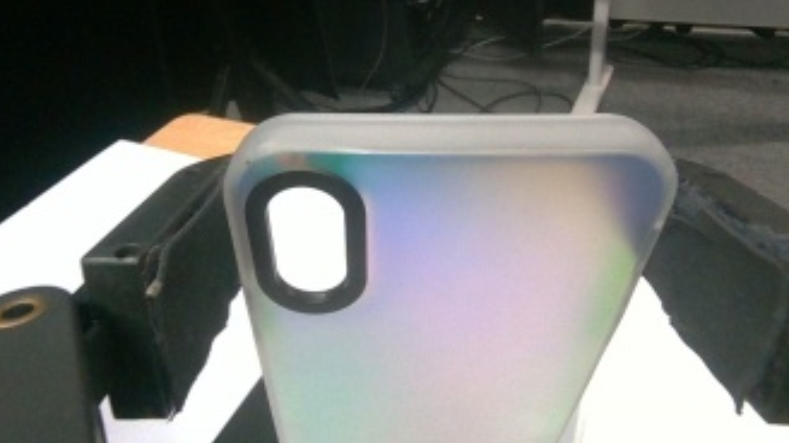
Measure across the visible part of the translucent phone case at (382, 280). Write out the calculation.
Physical size: about 6.0 cm
Opposite edges: (241, 280), (636, 280)
Size in the image = 636 - 241 = 395 px
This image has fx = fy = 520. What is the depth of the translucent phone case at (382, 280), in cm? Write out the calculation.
Depth = focal length * physical size / size in the image = 520 * 6.0 / 395 = 7.9 cm
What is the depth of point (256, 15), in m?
1.542
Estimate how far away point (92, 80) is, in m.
1.255
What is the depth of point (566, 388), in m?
0.094
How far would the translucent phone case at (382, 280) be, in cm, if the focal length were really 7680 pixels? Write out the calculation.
Depth = focal length * physical size / size in the image = 7680 * 6.0 / 395 = 116.7 cm
